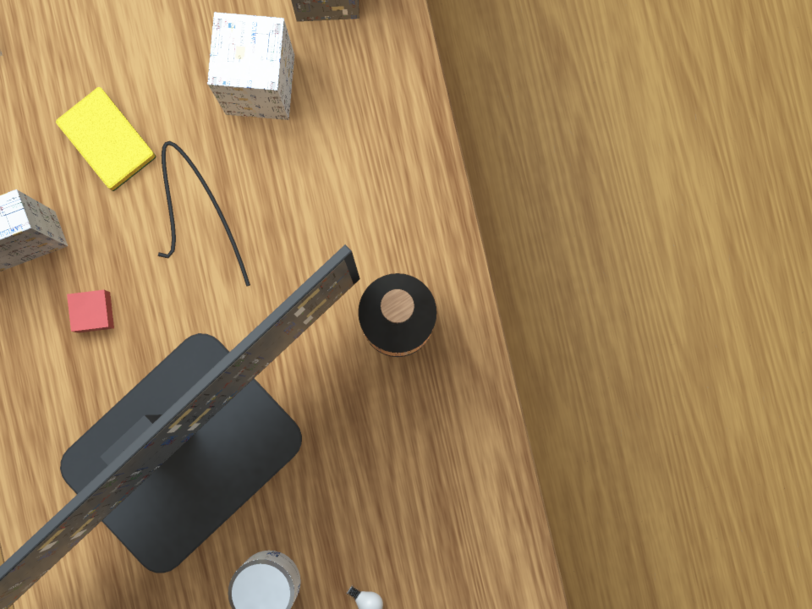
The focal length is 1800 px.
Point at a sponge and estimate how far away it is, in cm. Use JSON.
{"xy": [106, 139], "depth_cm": 190.8}
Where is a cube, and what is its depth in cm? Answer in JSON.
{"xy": [90, 311], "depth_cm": 188.7}
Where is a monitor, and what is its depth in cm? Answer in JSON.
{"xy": [197, 467], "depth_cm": 190.7}
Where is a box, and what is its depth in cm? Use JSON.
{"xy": [251, 65], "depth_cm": 175.5}
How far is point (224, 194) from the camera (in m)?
1.934
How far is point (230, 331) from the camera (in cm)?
192.5
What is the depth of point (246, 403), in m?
1.911
